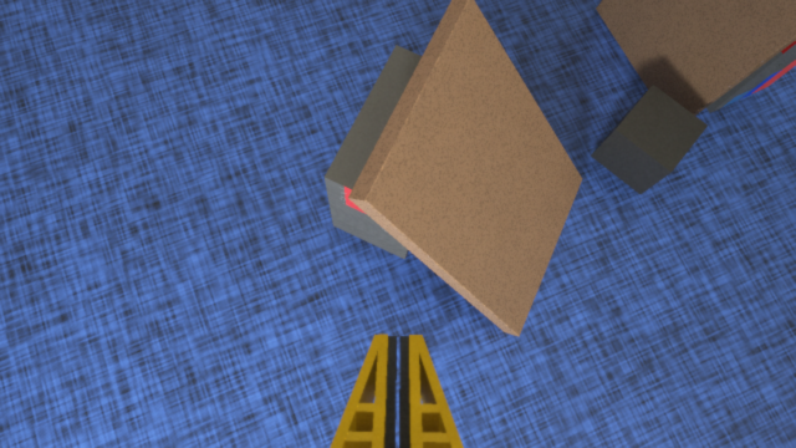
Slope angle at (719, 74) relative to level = 79 degrees
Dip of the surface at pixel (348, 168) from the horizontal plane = 0 degrees
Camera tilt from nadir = 16 degrees
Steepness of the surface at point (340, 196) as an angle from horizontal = 90 degrees
